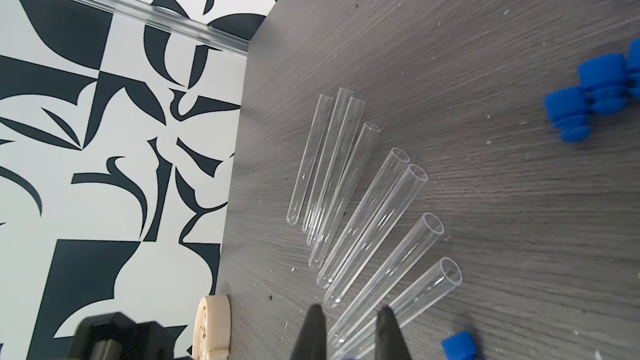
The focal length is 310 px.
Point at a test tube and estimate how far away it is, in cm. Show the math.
Pixel: (323, 105)
Opposite edges: (290, 223), (327, 96)
Size in pixels = sqrt((327 - 290)^2 + (223 - 96)^2) = 132 px
Physical size ≈ 15.1 cm
Depth = focal length * physical size / size in pixels = 310 * 15.1 / 132 = 35.5 cm
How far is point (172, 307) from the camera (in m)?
0.661
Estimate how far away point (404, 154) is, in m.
0.237
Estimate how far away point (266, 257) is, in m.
0.439
